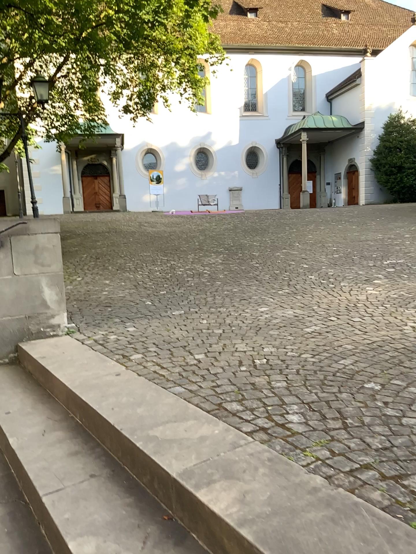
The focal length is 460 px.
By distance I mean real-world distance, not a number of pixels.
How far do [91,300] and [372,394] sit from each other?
2895 millimetres

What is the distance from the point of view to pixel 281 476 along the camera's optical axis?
4.71 ft

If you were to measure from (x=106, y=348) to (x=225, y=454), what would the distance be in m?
1.64

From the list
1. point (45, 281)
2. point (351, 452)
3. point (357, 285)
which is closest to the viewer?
point (351, 452)

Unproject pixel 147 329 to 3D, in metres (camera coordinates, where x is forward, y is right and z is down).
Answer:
(3.46, -0.45, 0.44)

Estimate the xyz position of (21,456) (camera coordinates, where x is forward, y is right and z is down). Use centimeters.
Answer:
(199, -80, 80)

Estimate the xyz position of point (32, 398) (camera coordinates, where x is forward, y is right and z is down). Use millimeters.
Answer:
(2631, -995, 726)

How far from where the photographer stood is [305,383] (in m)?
2.30

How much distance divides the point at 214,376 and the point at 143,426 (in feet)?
2.16

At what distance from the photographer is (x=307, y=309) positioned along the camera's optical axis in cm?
405

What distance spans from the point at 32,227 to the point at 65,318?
758 mm

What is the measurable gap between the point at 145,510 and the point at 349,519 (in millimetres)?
679

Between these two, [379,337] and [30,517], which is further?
[379,337]

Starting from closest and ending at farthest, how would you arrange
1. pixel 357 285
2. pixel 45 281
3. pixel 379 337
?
pixel 379 337, pixel 45 281, pixel 357 285

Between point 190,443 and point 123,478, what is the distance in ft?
1.01

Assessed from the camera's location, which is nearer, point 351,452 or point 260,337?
point 351,452

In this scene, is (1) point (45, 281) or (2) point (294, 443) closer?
(2) point (294, 443)

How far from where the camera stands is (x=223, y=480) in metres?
1.41

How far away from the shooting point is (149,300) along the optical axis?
171 inches

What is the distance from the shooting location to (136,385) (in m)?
2.31

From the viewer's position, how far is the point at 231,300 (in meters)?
4.38

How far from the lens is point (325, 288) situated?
4957 mm

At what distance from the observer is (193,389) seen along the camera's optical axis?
2.25m
